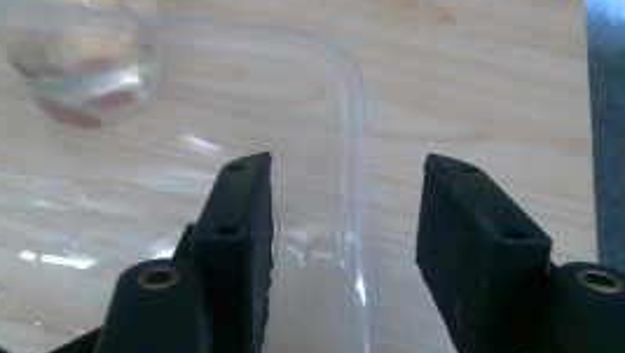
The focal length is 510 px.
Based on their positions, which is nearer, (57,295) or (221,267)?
(221,267)

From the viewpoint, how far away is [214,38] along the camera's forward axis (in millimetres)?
208

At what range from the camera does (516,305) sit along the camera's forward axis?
0.077m

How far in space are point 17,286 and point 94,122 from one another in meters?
0.062

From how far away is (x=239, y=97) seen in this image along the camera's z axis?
195 mm

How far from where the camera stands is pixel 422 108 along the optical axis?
0.205 m

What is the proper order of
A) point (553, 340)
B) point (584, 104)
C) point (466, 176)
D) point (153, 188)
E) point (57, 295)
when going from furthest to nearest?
point (584, 104) > point (153, 188) > point (57, 295) > point (466, 176) > point (553, 340)

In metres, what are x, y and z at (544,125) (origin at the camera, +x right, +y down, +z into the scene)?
(0.093, -0.021, 0.207)

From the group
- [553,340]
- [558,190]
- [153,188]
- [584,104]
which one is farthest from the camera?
[584,104]

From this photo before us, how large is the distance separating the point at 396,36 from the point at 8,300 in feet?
0.582

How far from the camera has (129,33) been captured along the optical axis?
7.17 inches

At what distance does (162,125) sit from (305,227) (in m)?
0.064

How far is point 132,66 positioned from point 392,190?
10.4 centimetres

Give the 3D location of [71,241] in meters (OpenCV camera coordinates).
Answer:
(-0.077, 0.021, 0.160)

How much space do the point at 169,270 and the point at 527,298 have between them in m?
0.053

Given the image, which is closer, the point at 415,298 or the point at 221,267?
the point at 221,267

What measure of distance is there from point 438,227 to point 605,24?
1.309 meters

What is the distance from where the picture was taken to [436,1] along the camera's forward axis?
23.7 centimetres

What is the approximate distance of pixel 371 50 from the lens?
216mm

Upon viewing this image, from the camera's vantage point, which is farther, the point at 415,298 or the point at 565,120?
the point at 565,120

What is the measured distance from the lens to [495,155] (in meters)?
0.197

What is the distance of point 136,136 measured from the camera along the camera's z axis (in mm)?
181

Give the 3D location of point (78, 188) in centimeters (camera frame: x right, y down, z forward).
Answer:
(-7.9, 0.4, 16.9)
